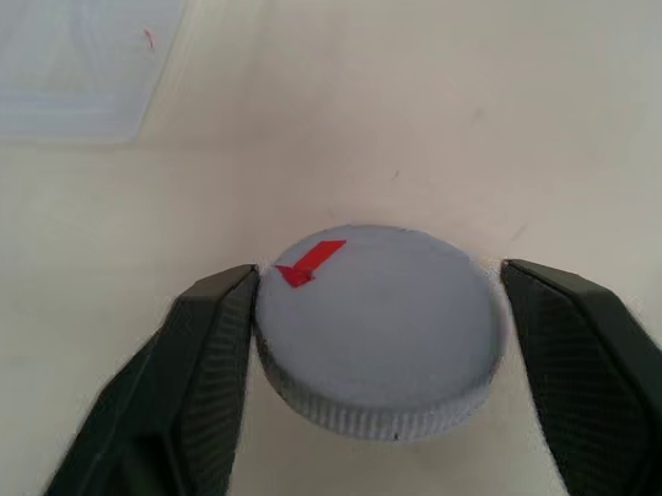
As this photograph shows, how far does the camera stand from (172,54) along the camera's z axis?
17.3 cm

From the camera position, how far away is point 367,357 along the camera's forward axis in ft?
0.272

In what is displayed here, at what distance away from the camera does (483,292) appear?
0.094 m

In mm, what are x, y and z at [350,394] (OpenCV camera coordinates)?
(3, 24, 79)

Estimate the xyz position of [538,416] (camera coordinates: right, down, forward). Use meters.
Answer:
(0.036, 0.029, 0.083)

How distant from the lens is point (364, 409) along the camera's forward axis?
0.254ft

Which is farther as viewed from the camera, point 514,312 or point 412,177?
point 412,177

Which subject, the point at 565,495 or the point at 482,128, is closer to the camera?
the point at 565,495

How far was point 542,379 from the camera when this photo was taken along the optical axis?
82mm

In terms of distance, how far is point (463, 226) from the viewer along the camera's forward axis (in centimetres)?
13.5

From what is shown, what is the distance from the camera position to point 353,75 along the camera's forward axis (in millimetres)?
165

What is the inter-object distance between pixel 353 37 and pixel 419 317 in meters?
0.123

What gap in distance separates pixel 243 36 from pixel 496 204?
11.1cm

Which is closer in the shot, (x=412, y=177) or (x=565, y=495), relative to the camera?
(x=565, y=495)

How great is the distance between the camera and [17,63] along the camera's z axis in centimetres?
17.6

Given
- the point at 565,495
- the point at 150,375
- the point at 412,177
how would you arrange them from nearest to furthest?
1. the point at 150,375
2. the point at 565,495
3. the point at 412,177

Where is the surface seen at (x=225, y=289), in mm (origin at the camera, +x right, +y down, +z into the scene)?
(-18, 7, 84)

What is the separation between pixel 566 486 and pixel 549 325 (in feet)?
0.080

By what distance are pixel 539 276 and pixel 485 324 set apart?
0.013 meters

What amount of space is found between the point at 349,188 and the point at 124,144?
0.073 meters

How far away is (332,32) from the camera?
17.6 cm

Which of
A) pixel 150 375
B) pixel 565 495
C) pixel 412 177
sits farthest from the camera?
pixel 412 177

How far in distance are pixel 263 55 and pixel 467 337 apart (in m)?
0.130
